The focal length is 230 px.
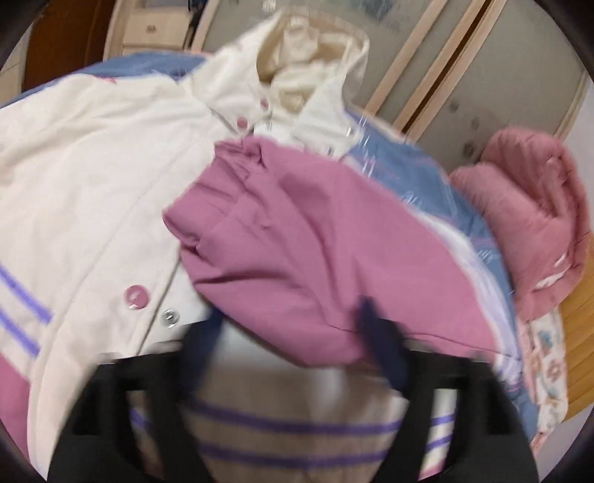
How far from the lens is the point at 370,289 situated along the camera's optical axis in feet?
0.402

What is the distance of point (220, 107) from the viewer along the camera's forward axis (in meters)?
0.223

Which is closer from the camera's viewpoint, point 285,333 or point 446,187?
point 285,333

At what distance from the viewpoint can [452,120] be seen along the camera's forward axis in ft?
2.342

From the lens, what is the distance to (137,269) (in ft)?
0.370

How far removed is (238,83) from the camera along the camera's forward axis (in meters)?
0.229

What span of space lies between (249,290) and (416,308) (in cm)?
9.8

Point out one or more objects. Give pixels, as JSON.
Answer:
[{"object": "rolled pink quilt", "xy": [531, 212]}, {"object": "wooden headboard", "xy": [579, 327]}]

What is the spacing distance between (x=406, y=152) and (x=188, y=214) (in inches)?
28.09

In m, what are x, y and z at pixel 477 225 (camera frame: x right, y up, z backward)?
(0.496, 0.045, -0.471)

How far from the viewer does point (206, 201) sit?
0.129 meters

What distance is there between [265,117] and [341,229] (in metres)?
0.203

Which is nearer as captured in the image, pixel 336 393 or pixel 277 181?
pixel 336 393

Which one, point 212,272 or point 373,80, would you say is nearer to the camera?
point 212,272

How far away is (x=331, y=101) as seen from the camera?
24.2cm

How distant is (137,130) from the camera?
6.58 inches

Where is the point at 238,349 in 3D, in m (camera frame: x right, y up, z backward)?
(-0.030, -0.057, -0.111)

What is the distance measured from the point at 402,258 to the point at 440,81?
0.985 m
